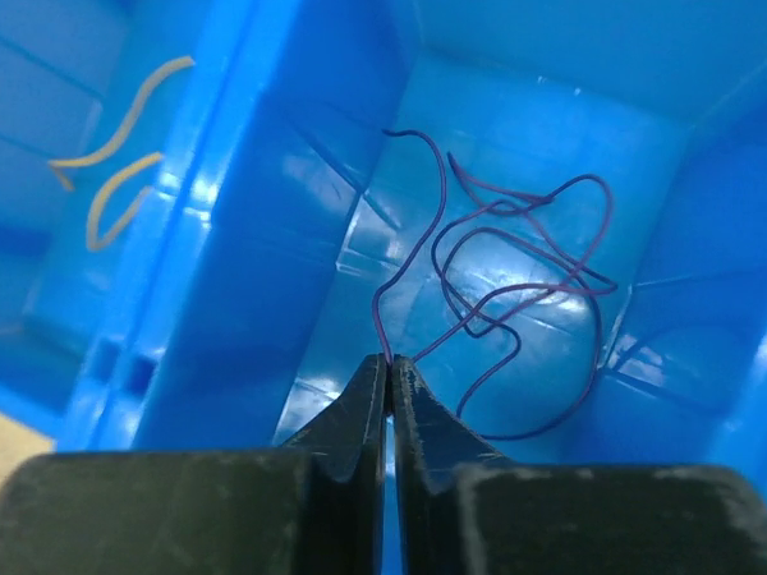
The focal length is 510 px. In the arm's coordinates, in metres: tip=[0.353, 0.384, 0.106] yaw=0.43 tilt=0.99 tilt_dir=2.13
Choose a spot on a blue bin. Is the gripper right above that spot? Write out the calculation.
Blue bin: at (221, 325)
Where the gripper would land: (390, 367)
Error right in the image ≈ -0.052 m
Error up in the image ≈ 0.013 m
Image right, in the arm's axes = (cos(yaw), sin(yaw)) = (cos(0.43), sin(0.43)) = (0.909, 0.417)
Image up, in the arm's axes = (-sin(yaw), cos(yaw)) = (-0.417, 0.909)
Move = error right × image right + error up × image up = -0.052 × (0.909, 0.417) + 0.013 × (-0.417, 0.909) = (-0.053, -0.010) m
Target = tip + move = (0.353, 0.384) + (-0.053, -0.010) = (0.300, 0.374) m
Distance to move = √((-0.053)² + (-0.010)²) = 0.054 m
Lined up (within 0.02 m)? 0.054 ≥ 0.02, so no
